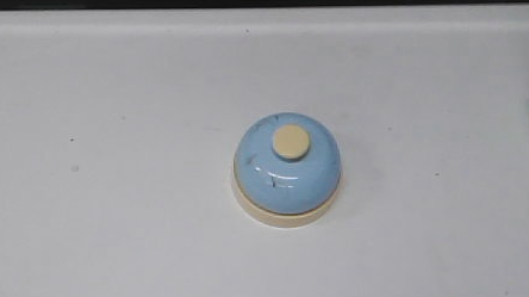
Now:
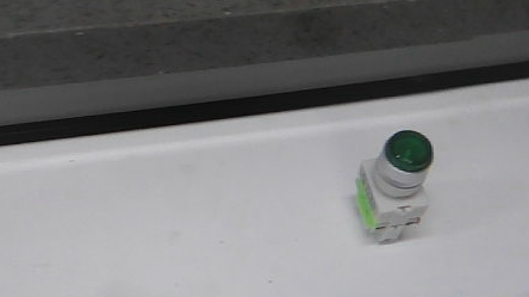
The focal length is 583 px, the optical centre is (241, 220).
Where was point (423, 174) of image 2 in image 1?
out of view
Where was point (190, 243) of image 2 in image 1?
[358, 126]
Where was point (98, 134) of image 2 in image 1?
[272, 7]
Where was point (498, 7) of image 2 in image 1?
out of view
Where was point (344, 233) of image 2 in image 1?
[522, 136]
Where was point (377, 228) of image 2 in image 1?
out of view
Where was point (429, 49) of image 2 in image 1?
out of view
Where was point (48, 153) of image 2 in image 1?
[223, 21]
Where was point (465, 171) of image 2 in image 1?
out of view
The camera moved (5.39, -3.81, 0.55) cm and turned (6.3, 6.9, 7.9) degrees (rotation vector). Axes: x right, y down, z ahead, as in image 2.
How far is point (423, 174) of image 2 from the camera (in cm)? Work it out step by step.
In image 1: out of view, so can't triangulate
Depth by eye ≈ 31.0 cm
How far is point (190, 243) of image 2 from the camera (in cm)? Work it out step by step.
In image 1: (358, 126)
Lens distortion: small
Without the rotation = (358, 126) rotated by (-6.3, -6.9, -7.9) degrees = (276, 182)
Parallax in x = 276 - 190 = 86 px
Pixels from centre = 276 - 241 = 35 px
Depth = (focal length · move right - pixels from centre · move ahead) / parallax = (583 · 5.39 - 35 · 0.55) / 86 = (3142.37 - 19.25) / 86 = 3123.12 / 86 = 36.3 cm
